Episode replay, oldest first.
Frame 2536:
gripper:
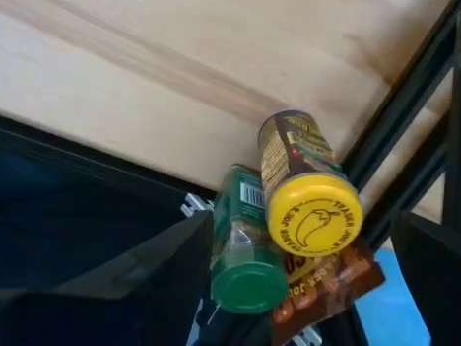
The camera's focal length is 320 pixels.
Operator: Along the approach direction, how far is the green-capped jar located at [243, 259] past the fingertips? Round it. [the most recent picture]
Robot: Something like 5 centimetres.
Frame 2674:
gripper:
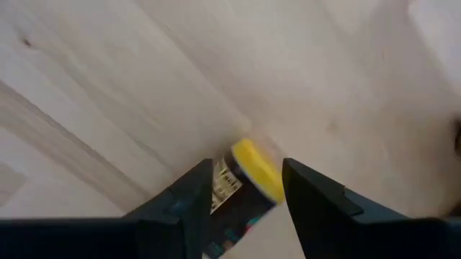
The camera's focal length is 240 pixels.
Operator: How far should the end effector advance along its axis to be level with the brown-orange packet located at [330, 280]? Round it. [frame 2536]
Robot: Looks like 6 centimetres.
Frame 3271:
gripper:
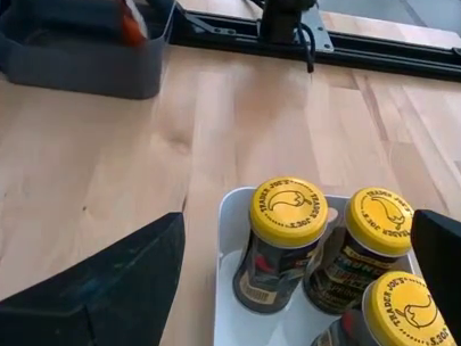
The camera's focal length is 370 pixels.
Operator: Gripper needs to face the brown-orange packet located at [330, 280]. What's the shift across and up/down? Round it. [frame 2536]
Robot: The offset is 2 centimetres to the right and 7 centimetres down.
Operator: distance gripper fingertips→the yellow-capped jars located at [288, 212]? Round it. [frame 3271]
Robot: Something like 12 centimetres.
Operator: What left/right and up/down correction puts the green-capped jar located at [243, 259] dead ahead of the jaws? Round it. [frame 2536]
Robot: 3 centimetres to the left and 5 centimetres down.
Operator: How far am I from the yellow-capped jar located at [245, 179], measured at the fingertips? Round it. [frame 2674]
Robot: Something like 3 centimetres.
